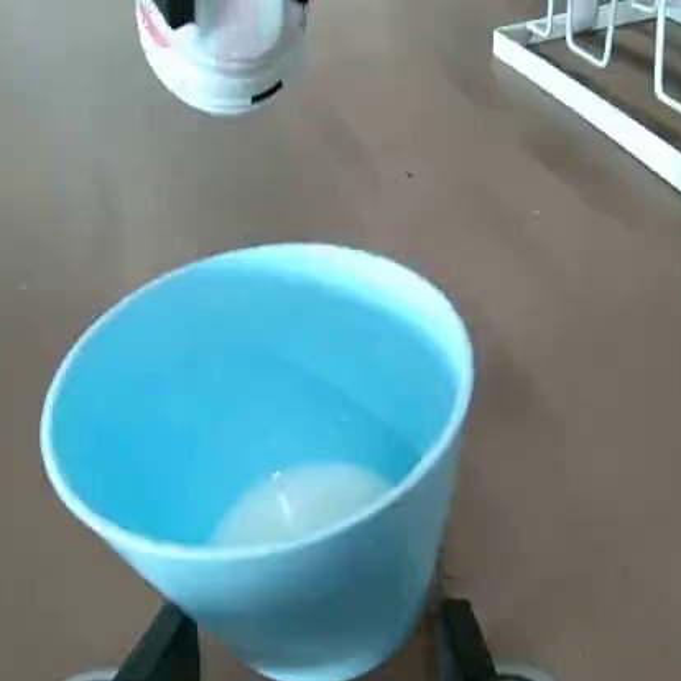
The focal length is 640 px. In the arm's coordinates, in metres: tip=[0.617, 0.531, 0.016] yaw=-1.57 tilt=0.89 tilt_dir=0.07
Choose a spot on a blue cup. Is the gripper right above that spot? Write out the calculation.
Blue cup: at (267, 444)
Going straight down, the gripper lands at: (329, 640)
Offset right in the image ≈ -0.012 m
Offset up in the image ≈ 0.037 m
Image right, in the arm's axes = (cos(yaw), sin(yaw)) = (cos(-1.57), sin(-1.57)) = (0.001, -1.000)
Image up, in the arm's axes = (-sin(yaw), cos(yaw)) = (1.000, 0.001)
Move = offset right × image right + offset up × image up = -0.012 × (0.001, -1.000) + 0.037 × (1.000, 0.001) = (0.037, 0.012) m
Target = tip + move = (0.617, 0.531) + (0.037, 0.012) = (0.654, 0.543) m
Distance to move = √(0.037² + 0.012²) = 0.039 m
Lined up (within 0.02 m)? 0.039 ≥ 0.02, so no
